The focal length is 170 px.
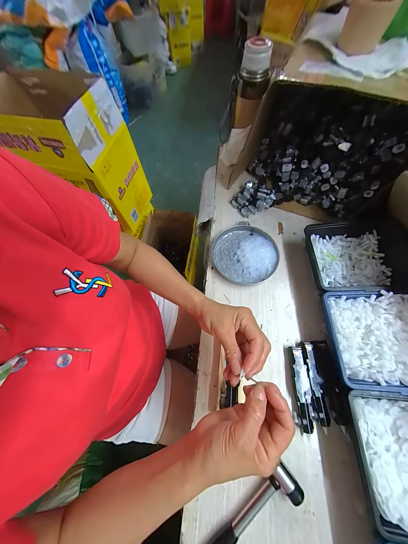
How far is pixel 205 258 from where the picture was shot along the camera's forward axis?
0.41m

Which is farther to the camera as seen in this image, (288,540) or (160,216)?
(160,216)

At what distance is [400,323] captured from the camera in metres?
0.27

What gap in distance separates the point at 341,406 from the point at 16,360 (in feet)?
1.37

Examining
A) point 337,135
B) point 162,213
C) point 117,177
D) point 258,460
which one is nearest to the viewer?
point 258,460

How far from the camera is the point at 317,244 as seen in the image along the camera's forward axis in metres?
0.37

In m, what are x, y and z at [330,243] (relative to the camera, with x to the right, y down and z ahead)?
(0.268, -0.059, 0.368)

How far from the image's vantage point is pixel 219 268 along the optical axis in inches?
15.42

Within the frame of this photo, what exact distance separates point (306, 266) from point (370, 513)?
14.67 inches

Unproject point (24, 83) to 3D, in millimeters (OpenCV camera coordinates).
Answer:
(-533, -560, 515)

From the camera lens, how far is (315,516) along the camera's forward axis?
24.2cm

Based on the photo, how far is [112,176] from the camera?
0.55 m

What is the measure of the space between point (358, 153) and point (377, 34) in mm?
170

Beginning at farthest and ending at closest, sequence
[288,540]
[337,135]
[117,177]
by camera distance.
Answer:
[117,177]
[337,135]
[288,540]

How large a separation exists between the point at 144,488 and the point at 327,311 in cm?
34.0

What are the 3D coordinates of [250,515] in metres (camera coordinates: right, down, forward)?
(0.063, 0.329, 0.235)

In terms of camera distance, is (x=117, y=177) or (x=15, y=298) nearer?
(x=15, y=298)

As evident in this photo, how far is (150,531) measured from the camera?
17.8 centimetres

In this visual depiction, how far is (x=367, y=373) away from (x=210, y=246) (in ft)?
1.13

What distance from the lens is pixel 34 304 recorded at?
0.16 m

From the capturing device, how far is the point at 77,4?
123.6 cm

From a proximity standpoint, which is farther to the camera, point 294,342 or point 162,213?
point 162,213

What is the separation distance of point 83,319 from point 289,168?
1.649ft
